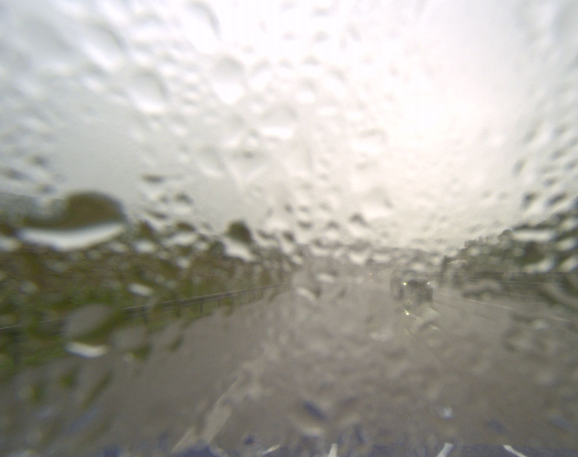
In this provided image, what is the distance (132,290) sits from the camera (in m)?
17.6

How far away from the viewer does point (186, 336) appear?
31.7 feet

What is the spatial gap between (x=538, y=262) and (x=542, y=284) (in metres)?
50.4

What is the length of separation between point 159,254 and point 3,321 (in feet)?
58.0

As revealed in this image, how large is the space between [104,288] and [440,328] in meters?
14.4

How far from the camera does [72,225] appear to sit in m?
27.6

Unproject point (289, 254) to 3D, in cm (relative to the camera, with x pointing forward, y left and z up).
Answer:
(7629, -56, -608)

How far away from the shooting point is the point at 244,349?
7.51 m

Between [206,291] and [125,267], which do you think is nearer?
[125,267]

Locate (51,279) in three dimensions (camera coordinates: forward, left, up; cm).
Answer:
(1478, 931, -217)

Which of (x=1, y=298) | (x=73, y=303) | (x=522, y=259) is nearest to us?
(x=1, y=298)

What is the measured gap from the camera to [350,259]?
304 cm

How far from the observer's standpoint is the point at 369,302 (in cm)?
1677

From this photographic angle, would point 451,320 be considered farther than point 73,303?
No

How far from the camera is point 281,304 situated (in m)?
18.2

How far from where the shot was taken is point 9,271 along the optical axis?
1403cm

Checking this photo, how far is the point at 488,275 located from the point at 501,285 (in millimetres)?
2491

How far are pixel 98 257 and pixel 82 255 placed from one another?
867mm

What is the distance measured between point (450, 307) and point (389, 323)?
5149 mm

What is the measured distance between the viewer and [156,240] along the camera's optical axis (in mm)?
38259

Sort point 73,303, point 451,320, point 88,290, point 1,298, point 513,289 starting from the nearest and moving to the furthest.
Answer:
point 451,320, point 1,298, point 73,303, point 88,290, point 513,289

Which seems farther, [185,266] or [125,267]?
[185,266]

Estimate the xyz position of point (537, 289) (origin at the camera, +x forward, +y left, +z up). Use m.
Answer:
(15.33, -12.77, -3.02)
